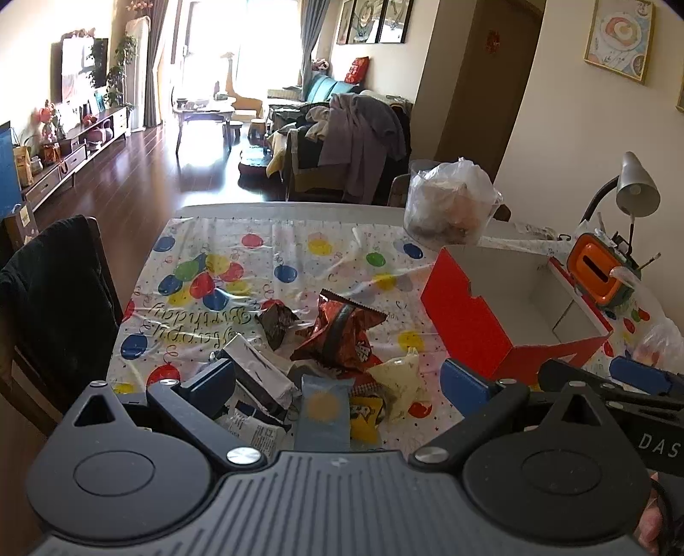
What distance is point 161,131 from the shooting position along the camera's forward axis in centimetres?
368.7

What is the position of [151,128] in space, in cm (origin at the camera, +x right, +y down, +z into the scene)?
(-273.2, -228.3, 368.3)

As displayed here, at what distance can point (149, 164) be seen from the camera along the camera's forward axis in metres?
2.797

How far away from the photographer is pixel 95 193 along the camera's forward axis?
222.0 centimetres

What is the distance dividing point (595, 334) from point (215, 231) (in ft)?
2.429

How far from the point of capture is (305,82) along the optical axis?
3.916 meters

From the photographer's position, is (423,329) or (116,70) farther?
(116,70)

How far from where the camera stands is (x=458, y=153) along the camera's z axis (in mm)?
2347

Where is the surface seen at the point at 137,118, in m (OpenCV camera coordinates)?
(-2.849, -2.365, 3.413)

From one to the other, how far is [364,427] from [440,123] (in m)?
2.414

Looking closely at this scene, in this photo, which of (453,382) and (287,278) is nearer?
(453,382)

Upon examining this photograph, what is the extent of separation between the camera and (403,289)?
0.553 metres

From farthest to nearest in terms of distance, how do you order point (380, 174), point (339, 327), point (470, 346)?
point (380, 174) → point (470, 346) → point (339, 327)

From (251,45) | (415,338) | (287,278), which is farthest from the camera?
(251,45)

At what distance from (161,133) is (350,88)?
275.1cm

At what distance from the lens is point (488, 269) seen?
534 mm

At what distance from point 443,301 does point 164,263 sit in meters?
0.464

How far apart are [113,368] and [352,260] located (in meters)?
0.441

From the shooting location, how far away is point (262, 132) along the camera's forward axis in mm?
3406

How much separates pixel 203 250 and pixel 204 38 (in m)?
4.685

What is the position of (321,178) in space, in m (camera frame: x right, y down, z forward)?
(-0.118, -0.724, 2.089)

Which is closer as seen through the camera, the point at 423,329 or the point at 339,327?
the point at 339,327

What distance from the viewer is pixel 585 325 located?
452mm
